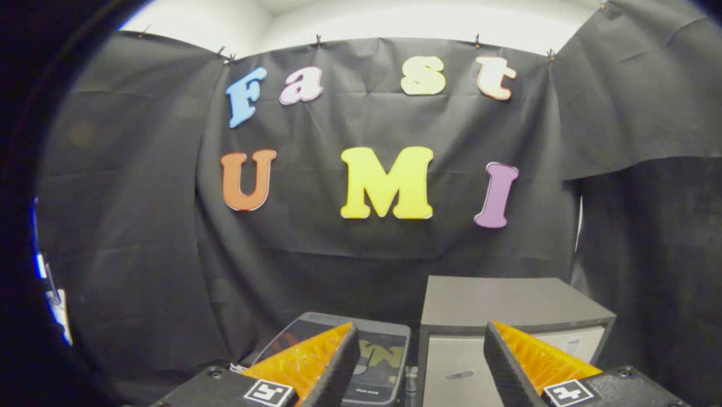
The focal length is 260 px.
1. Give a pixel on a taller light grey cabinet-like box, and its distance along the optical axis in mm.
(x=466, y=391), 317 mm
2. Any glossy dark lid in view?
Yes.
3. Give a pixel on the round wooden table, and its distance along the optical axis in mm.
Can't see any round wooden table.
